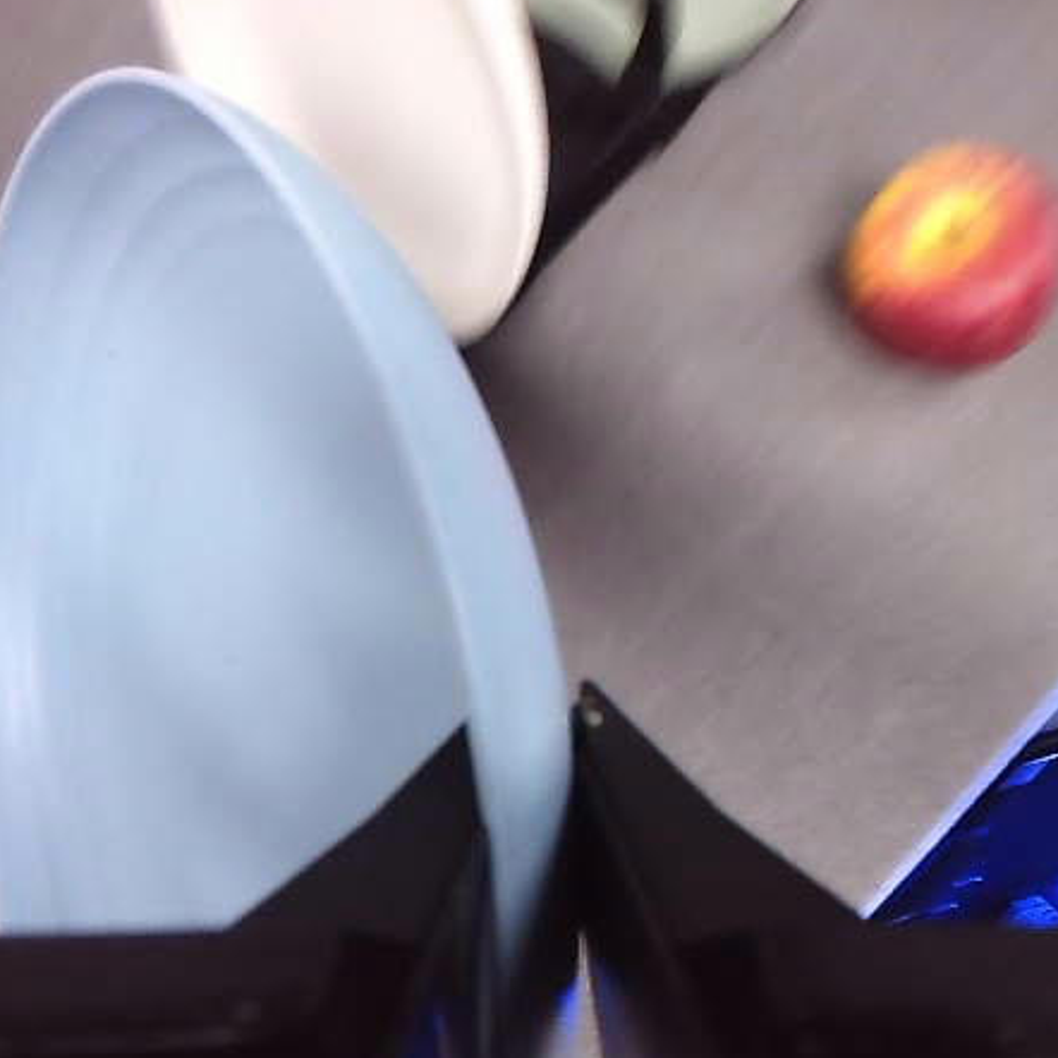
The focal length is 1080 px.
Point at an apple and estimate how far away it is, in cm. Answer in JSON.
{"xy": [963, 240], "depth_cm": 37.5}
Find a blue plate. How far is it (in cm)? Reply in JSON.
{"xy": [250, 570], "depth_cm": 20.3}
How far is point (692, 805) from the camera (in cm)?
10.7
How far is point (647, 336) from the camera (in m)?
0.448
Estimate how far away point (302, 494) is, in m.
0.190
